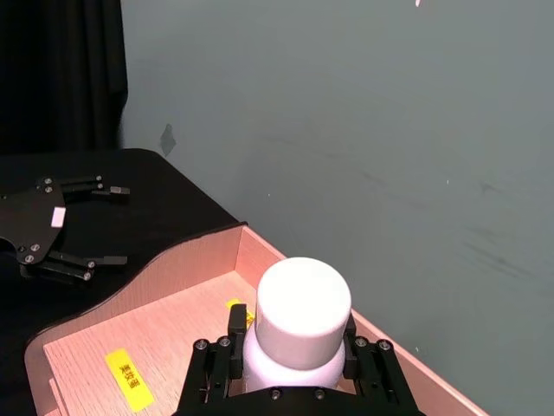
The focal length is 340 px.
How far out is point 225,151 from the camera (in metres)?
0.608

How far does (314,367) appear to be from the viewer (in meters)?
0.123

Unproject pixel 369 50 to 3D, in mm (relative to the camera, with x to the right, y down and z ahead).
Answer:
(104, -173, 373)

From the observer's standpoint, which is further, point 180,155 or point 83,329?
point 180,155

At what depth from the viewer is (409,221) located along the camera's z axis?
37.8 centimetres

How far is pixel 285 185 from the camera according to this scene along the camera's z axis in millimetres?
513

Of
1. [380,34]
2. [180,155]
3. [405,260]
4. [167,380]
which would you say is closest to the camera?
[167,380]

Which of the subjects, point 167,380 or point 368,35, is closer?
point 167,380

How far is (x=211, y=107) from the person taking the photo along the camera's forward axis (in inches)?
24.11

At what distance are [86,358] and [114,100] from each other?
815mm

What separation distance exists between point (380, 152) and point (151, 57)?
0.587 metres

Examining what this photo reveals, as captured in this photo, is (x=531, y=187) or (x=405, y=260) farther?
(x=405, y=260)

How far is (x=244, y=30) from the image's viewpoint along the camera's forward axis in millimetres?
510

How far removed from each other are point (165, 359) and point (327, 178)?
11.55 inches

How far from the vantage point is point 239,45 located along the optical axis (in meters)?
0.524

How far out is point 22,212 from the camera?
273 millimetres

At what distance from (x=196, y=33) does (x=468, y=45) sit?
460mm

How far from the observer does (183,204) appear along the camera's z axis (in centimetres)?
61.6

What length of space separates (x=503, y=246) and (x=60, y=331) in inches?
14.89

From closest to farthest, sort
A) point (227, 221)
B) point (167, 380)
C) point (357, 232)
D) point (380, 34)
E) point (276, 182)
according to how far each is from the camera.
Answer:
point (167, 380)
point (380, 34)
point (357, 232)
point (276, 182)
point (227, 221)

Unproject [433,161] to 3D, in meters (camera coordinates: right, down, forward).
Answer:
(0.162, -0.048, 0.347)

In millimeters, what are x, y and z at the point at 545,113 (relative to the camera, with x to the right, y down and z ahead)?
(219, -76, 273)

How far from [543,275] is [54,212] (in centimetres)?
42.4
